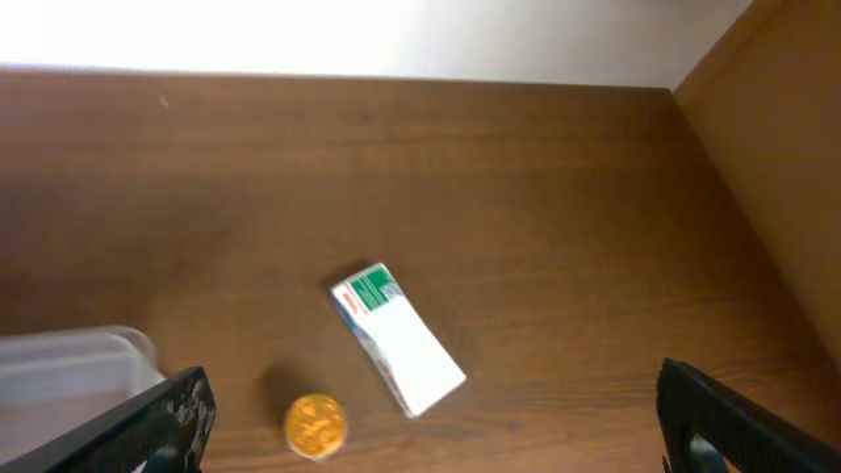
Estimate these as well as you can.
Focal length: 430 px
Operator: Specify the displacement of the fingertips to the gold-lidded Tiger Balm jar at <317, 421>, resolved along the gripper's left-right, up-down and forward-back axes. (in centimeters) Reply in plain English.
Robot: To get to the gold-lidded Tiger Balm jar at <317, 421>: 6.8cm to the left, 16.1cm down and 13.6cm forward.
